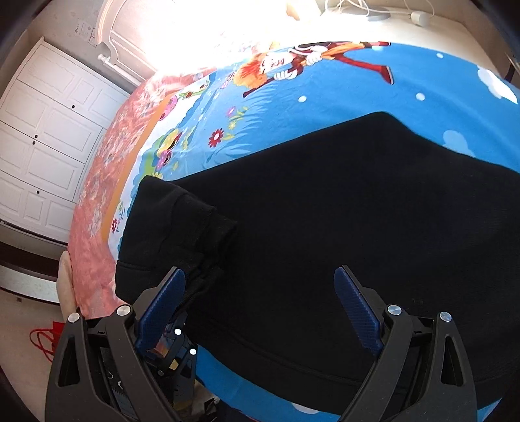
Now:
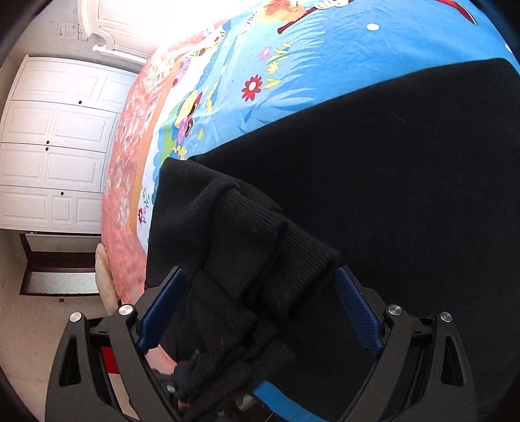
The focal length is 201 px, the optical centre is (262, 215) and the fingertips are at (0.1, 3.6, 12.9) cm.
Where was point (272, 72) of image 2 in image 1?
[231, 128]
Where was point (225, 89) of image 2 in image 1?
[198, 135]
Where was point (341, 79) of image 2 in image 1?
[269, 139]
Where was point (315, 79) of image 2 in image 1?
[253, 138]
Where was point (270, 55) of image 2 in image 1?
[233, 114]
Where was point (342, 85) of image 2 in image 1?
[267, 143]
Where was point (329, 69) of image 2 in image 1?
[264, 131]
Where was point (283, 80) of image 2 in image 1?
[235, 136]
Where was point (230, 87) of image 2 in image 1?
[202, 134]
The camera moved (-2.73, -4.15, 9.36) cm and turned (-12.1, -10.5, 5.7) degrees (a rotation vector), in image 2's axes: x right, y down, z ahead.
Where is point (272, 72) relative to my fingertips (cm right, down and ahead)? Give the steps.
Match in image 1: (231, 128)
Lens distortion: too large to triangulate
Depth by eye ≈ 18.6 cm
Right of the camera ≈ 1.2 cm
Down from the camera ≈ -16.2 cm
From the fingertips = (right, down, depth) − fingertips = (1.2, -16.2, 18.6) − (0.1, 3.6, 12.9) = (1.1, -19.8, 5.7) cm
Would the fingertips close on that exact spot? no
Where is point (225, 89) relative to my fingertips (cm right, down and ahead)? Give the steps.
Match in image 1: (198, 135)
Lens distortion: too large to triangulate
Depth by eye ≈ 24.8 cm
Right of the camera ≈ -5.4 cm
Down from the camera ≈ -18.4 cm
From the fingertips = (right, down, depth) − fingertips = (-5.4, -18.4, 24.8) − (0.1, 3.6, 12.9) = (-5.5, -22.0, 11.9) cm
Would the fingertips close on that exact spot? no
